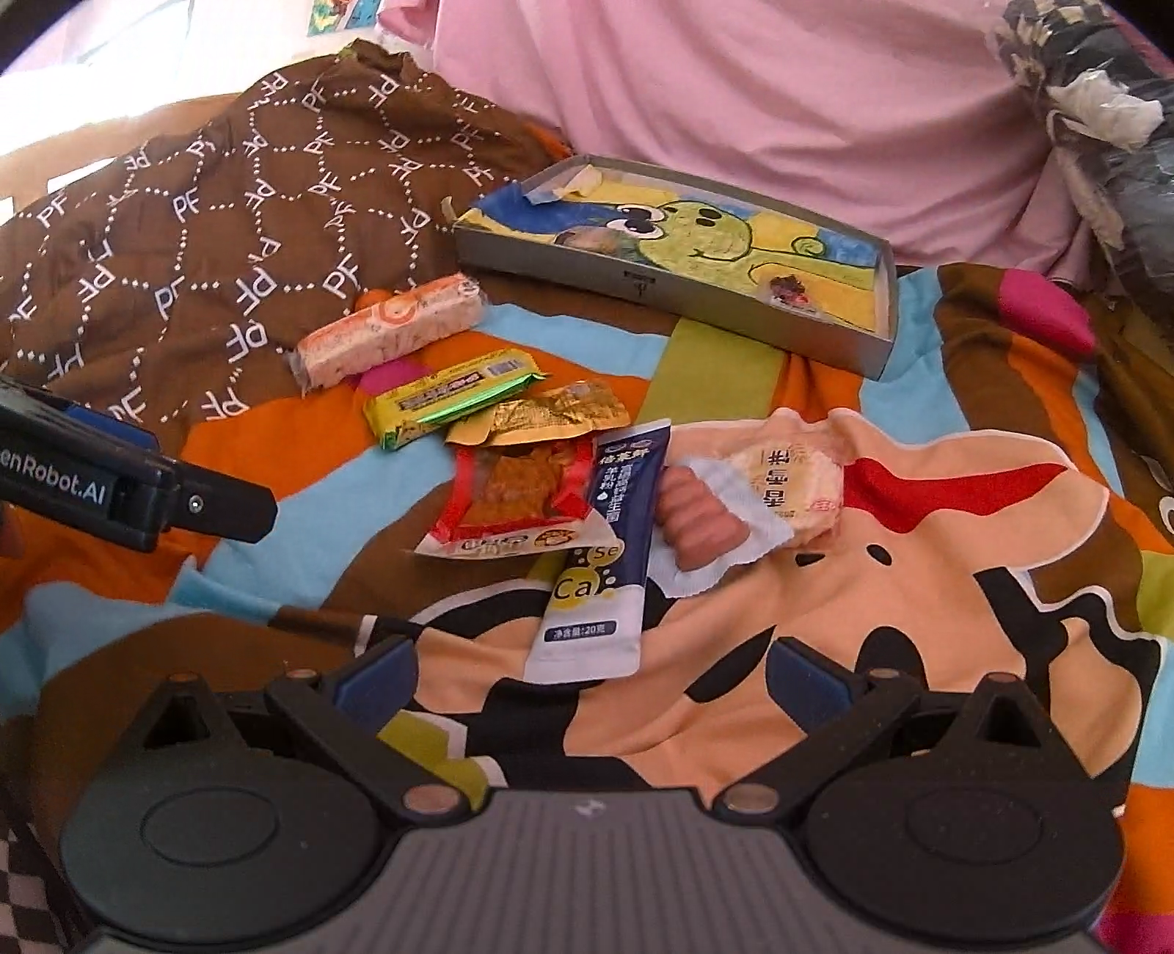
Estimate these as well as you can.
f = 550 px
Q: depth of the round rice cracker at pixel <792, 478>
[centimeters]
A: Somewhere near 25.5 cm.
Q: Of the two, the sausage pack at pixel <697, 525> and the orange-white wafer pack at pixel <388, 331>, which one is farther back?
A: the orange-white wafer pack
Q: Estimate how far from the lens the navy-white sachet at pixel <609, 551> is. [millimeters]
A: Approximately 221 mm.
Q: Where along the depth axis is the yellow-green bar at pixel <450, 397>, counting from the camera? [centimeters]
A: The camera is 29.2 cm from the yellow-green bar at pixel <450, 397>.
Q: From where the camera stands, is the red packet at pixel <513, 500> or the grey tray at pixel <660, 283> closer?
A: The red packet, I think.
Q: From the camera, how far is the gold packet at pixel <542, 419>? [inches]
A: Approximately 12.0 in.
